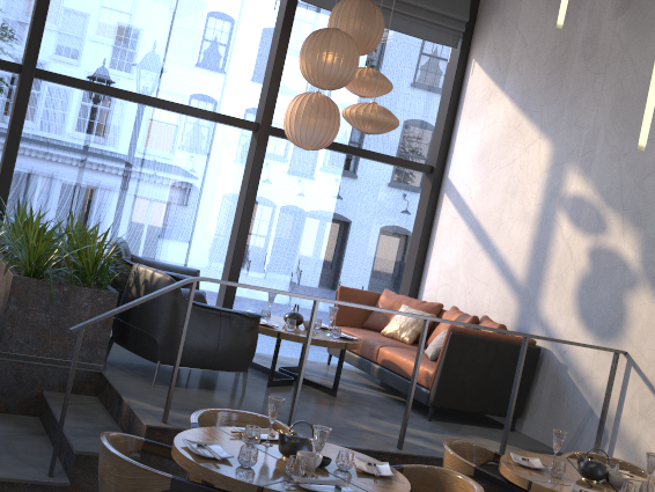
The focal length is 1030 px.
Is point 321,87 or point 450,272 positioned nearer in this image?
point 321,87

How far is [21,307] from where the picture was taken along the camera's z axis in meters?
6.79

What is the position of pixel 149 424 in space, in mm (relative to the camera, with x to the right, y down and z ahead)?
(-987, 991, 5782)

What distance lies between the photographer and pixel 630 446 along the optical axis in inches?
271

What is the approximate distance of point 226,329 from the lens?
7.01 metres

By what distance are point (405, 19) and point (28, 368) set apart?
15.9 ft

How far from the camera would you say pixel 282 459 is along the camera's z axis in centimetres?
471

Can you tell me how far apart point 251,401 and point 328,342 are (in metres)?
0.94

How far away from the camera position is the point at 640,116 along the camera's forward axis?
738 centimetres

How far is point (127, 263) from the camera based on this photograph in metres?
8.06

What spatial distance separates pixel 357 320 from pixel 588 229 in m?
2.63

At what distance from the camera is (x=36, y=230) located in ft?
23.9

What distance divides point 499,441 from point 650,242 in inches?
70.9

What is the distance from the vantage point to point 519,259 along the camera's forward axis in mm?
8476

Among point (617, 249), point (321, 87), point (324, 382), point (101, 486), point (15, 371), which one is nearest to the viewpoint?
point (101, 486)

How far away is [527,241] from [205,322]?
115 inches

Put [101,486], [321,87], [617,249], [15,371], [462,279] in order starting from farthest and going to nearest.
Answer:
[462,279], [321,87], [617,249], [15,371], [101,486]

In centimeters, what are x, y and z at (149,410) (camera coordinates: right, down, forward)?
(-105, 97, 613)

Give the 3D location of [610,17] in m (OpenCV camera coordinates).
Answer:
(2.21, -1.78, 7.92)

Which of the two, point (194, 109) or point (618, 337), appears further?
point (194, 109)

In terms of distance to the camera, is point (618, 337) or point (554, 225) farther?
point (554, 225)

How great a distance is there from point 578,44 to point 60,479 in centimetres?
523

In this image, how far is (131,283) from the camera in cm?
724
